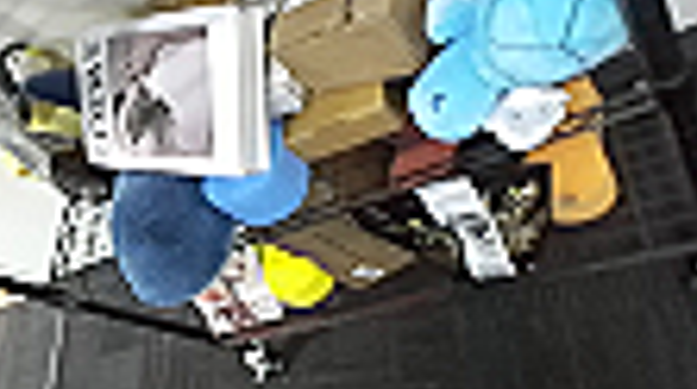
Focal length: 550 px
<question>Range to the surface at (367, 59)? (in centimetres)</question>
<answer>About 51.9 centimeters from the camera.</answer>
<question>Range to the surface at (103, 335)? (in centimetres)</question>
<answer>About 174.8 centimeters from the camera.</answer>
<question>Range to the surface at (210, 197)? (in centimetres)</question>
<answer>About 60.1 centimeters from the camera.</answer>
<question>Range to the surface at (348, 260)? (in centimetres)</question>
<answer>About 89.3 centimeters from the camera.</answer>
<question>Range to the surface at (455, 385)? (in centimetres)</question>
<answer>About 105.1 centimeters from the camera.</answer>
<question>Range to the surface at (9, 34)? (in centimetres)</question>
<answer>About 82.8 centimeters from the camera.</answer>
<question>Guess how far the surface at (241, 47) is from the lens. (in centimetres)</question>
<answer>Around 52.8 centimeters.</answer>
